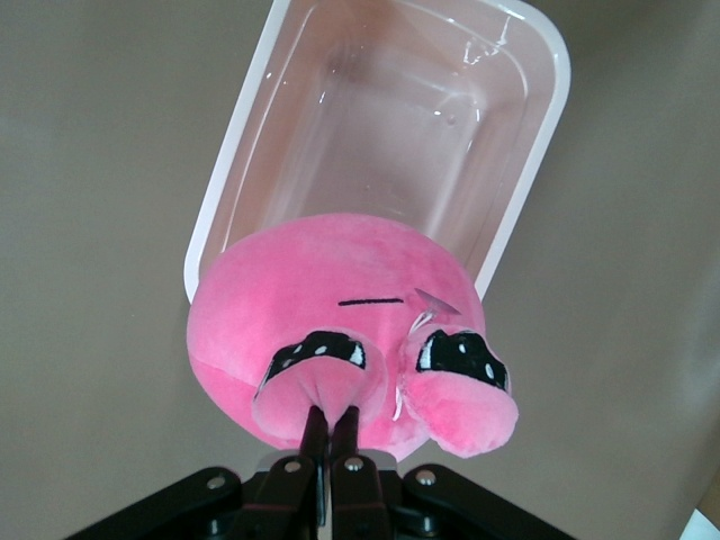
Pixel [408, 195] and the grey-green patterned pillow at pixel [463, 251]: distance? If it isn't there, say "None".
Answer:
None
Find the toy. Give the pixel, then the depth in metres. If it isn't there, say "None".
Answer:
[343, 326], 0.200m
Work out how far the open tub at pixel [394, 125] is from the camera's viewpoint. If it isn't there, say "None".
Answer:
roughly 0.474m
